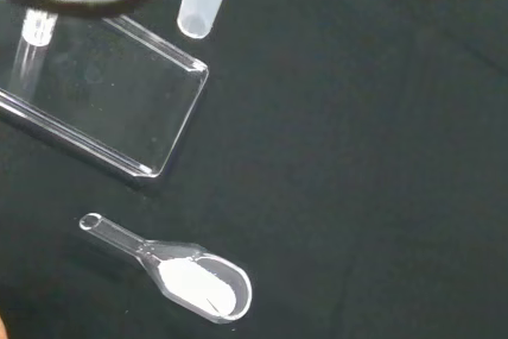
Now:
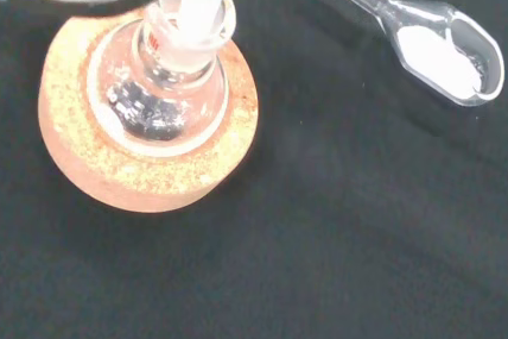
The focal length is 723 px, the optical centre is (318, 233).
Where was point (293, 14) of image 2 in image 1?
[64, 258]
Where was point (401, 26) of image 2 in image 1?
[161, 261]
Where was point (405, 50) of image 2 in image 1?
[165, 280]
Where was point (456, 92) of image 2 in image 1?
[212, 311]
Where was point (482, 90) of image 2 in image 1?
[235, 309]
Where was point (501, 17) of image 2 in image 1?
[260, 239]
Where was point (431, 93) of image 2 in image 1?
[191, 311]
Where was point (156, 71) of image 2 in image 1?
out of view
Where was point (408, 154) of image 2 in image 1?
out of view
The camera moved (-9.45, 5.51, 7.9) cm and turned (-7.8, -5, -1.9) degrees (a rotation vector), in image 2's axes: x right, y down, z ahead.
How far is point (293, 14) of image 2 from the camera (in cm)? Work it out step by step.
Same point in image 1: (64, 258)
Lens distortion: small
Without the rotation = (64, 258) rotated by (7.8, 5, 1.9) degrees = (133, 153)
Parallax in x = 133 - 293 = -160 px
Pixels from centre = 133 - 318 = -185 px
Depth = (focal length · move right - pixels from centre · move ahead) / parallax = (723 · (-9.45) - (-185) · 7.9) / (-160) = (-6832.35 - (-1461.5)) / (-160) = -5370.85 / (-160) = 33.6 cm
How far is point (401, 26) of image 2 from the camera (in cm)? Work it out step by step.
Same point in image 1: (161, 261)
Lens distortion: small
Without the rotation = (161, 261) rotated by (7.8, 5, 1.9) degrees = (226, 158)
Parallax in x = 226 - 401 = -175 px
Pixels from centre = 226 - 318 = -92 px
Depth = (focal length · move right - pixels from centre · move ahead) / parallax = (723 · (-9.45) - (-92) · 7.9) / (-175) = (-6832.35 - (-726.8)) / (-175) = -6105.55 / (-175) = 34.9 cm
